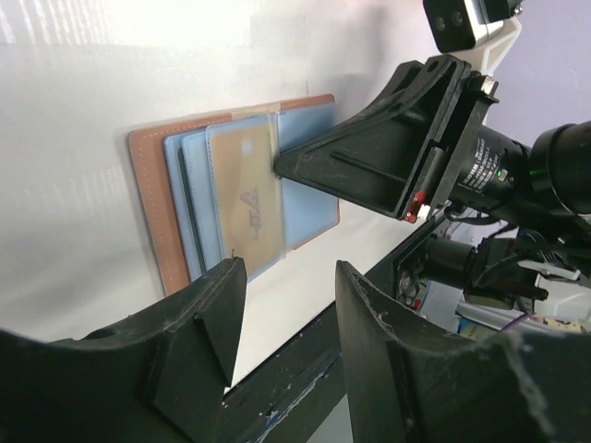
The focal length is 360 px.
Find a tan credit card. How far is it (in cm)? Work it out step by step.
Position in the image: (247, 184)
Endpoints: (241, 127), (255, 275)
Span in pixels = sqrt((255 - 241)^2 + (275 - 127)^2) = 149 px
Actual span: about 9.3 cm
Depth = focal length * actual span / span in pixels = 360 * 9.3 / 149 = 22.5 cm
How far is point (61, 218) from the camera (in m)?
0.15
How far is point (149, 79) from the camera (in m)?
0.16
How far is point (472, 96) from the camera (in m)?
0.21
